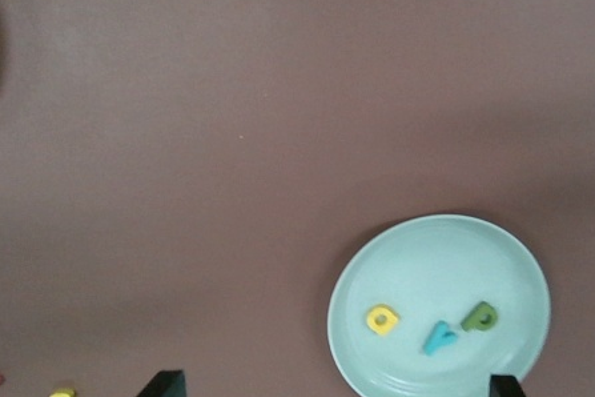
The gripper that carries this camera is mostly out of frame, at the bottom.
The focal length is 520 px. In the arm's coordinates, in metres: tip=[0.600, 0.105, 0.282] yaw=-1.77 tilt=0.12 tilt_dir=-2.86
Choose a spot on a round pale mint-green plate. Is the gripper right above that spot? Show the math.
Round pale mint-green plate: at (433, 265)
Spot straight below the gripper: (341, 194)
Offset right in the image ≈ 0.081 m
Offset up in the image ≈ -0.066 m
Image right, in the arm's axes = (cos(yaw), sin(yaw)) = (cos(-1.77), sin(-1.77)) = (-0.198, -0.980)
Image up, in the arm's axes = (-sin(yaw), cos(yaw)) = (0.980, -0.198)
Move = offset right * image right + offset up * image up = 0.081 * (-0.198, -0.980) + (-0.066) * (0.980, -0.198) = (-0.081, -0.066) m
New position = tip + move = (0.600, 0.105) + (-0.081, -0.066) = (0.519, 0.039) m
Distance to move = sqrt((-0.081)^2 + (-0.066)^2) = 0.104 m
Lined up (within 0.02 m)? 0.104 >= 0.02, so no
